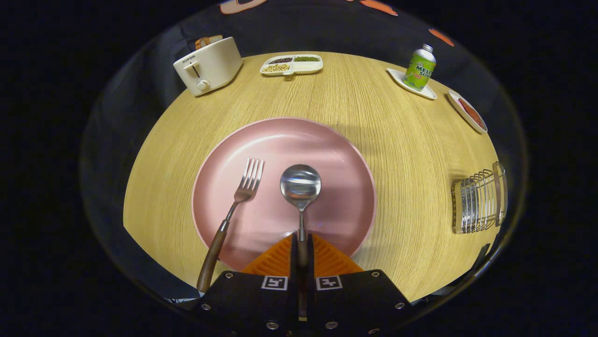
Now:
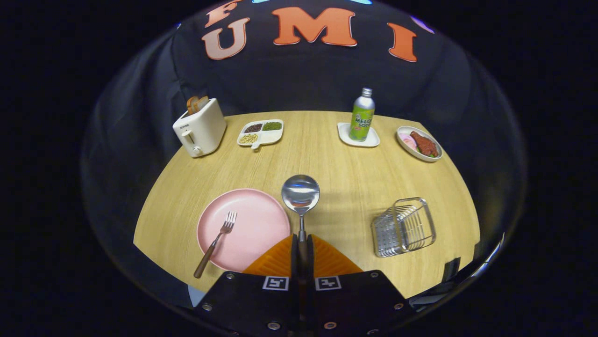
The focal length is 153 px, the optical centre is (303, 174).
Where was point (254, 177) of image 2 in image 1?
[290, 107]
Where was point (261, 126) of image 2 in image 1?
[292, 59]
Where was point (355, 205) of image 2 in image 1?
[434, 160]
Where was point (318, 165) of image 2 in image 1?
[381, 102]
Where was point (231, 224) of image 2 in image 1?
[255, 183]
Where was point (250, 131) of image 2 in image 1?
[277, 62]
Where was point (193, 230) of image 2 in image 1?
[188, 199]
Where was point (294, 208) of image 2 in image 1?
moved
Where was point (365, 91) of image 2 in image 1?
[426, 46]
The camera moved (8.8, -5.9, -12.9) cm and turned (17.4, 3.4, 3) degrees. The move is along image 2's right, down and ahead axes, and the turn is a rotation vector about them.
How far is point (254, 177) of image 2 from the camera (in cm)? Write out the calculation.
Match in image 1: (290, 107)
Lens distortion: too large to triangulate
Depth by eye ≈ 39.2 cm
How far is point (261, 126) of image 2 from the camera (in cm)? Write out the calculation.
Match in image 1: (292, 59)
Lens distortion: too large to triangulate
Depth by eye ≈ 54.1 cm
